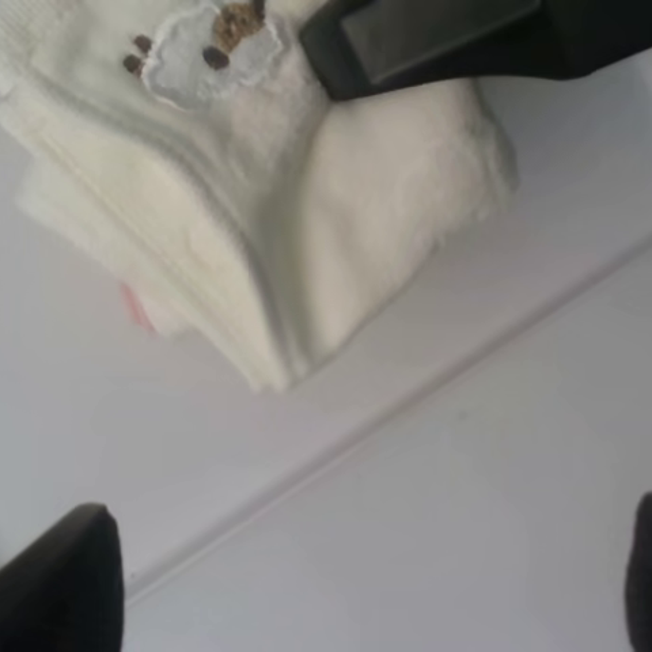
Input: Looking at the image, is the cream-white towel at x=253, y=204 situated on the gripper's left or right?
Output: left
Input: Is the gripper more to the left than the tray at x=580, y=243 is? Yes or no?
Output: yes
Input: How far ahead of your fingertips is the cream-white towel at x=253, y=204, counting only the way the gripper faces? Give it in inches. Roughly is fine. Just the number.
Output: 6
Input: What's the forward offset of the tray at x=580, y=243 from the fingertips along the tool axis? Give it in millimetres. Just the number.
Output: 258
